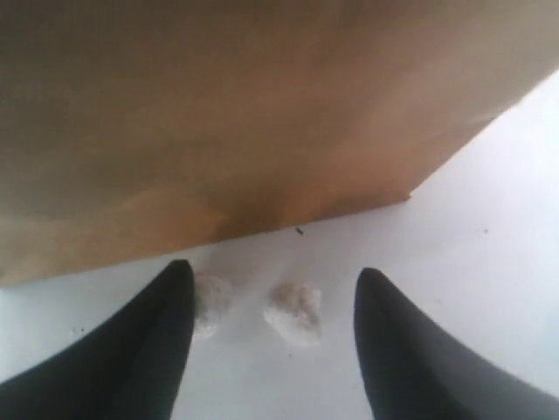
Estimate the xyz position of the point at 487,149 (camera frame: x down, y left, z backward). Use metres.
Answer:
(-0.016, -0.079, -0.165)

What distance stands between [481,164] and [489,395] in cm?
11.9

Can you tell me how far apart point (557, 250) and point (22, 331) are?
0.18m

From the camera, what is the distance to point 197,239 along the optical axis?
140 millimetres

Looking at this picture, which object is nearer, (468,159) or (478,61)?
(478,61)

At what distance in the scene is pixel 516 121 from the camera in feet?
0.55

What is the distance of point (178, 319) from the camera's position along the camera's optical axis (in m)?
0.10

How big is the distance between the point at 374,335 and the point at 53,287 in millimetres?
105

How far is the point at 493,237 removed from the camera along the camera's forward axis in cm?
15.4

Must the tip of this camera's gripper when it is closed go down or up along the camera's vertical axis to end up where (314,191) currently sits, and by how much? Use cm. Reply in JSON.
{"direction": "up", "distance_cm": 3.4}

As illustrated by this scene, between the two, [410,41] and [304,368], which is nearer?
[410,41]

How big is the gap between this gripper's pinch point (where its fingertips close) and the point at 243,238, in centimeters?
3.8

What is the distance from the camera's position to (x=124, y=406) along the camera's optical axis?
0.228 ft

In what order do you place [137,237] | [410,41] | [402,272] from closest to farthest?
[410,41]
[137,237]
[402,272]

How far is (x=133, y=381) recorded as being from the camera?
74 mm

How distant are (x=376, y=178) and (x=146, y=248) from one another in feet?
0.24

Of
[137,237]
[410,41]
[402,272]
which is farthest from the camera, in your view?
[402,272]

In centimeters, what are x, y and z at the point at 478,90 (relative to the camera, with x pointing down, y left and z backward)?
(-1.9, -3.8, -8.4)

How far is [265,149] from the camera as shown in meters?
0.09

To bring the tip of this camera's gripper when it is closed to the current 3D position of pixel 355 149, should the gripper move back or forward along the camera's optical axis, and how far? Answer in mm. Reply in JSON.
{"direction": "back", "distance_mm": 22}

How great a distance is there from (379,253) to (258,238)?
0.04m

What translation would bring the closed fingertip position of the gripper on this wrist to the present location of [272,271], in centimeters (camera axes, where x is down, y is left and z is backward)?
(-0.6, 0.3, -2.8)

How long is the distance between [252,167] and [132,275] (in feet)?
0.25

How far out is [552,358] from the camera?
0.14 meters

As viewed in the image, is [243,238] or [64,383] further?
[243,238]

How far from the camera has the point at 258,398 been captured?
13.5 cm

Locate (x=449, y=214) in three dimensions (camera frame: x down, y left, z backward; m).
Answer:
(0.008, -0.062, -0.156)
